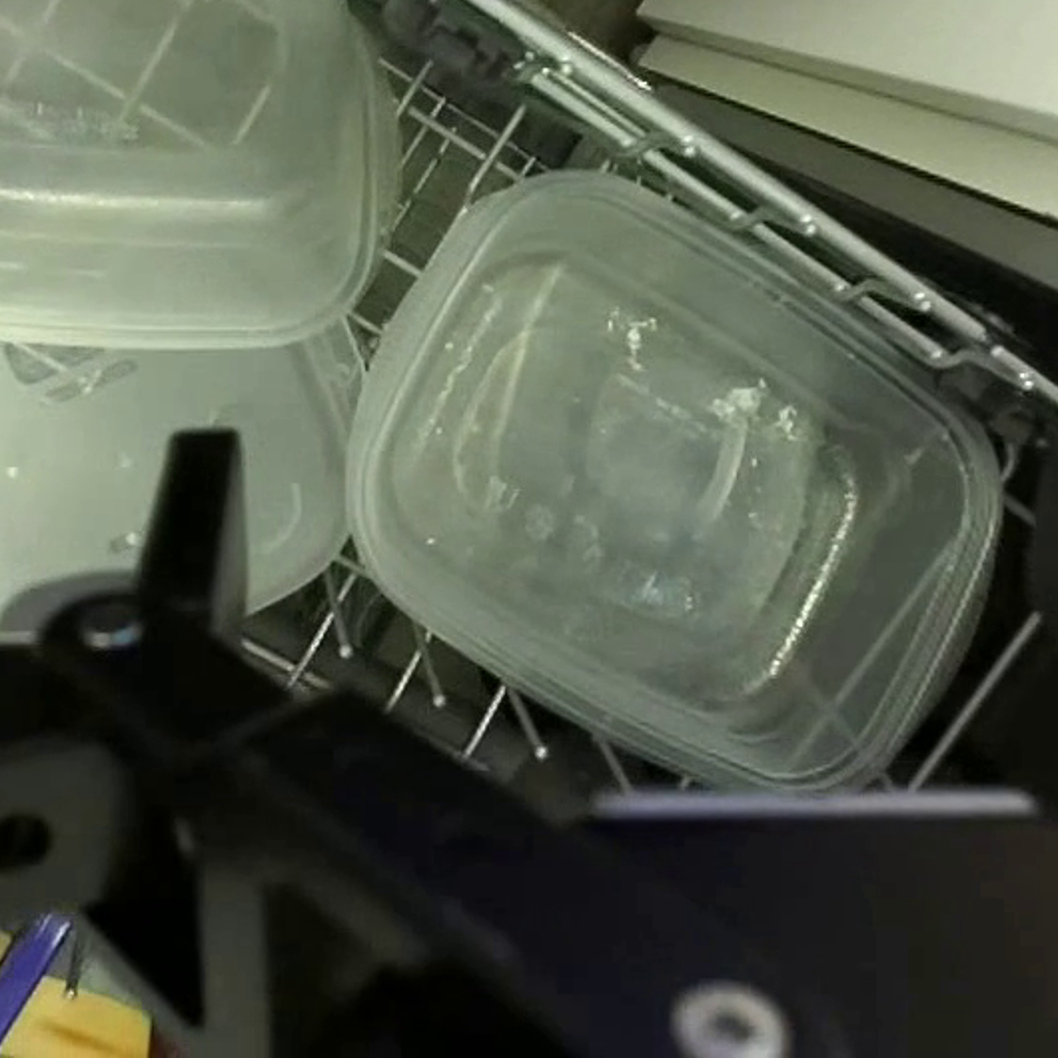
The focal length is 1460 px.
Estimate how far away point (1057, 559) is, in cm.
15.6
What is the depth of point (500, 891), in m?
0.080
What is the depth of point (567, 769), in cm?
60.2
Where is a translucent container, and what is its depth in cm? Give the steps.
Position in the image: (671, 496)
Edges: (538, 695), (802, 292)
Apparent size = sqrt((802 - 538)^2 + (695 - 292)^2) = 482 px
Actual size: about 15.9 cm
Depth = focal length * actual size / apparent size = 1460 * 15.9 / 482 = 48.2 cm
